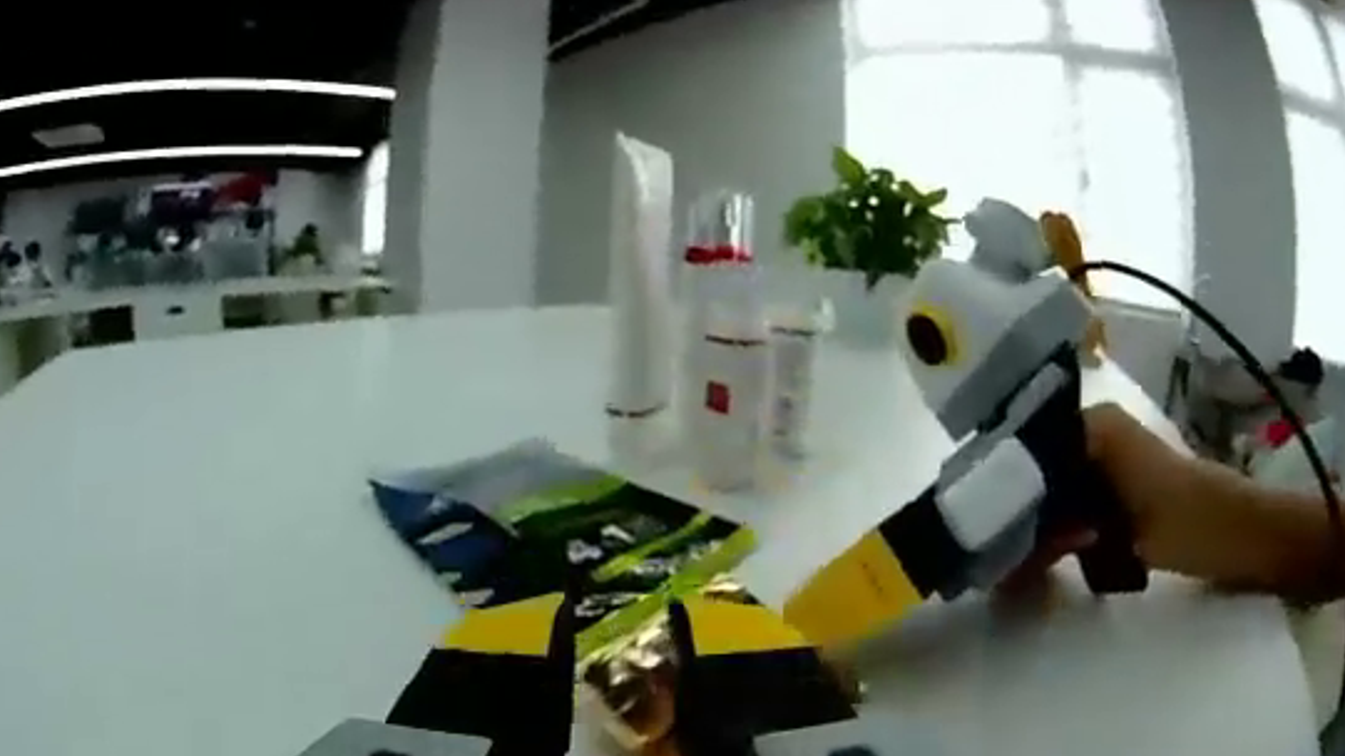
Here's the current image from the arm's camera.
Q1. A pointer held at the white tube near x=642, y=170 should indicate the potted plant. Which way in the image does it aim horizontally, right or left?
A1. right

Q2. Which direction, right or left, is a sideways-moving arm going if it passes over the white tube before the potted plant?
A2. right

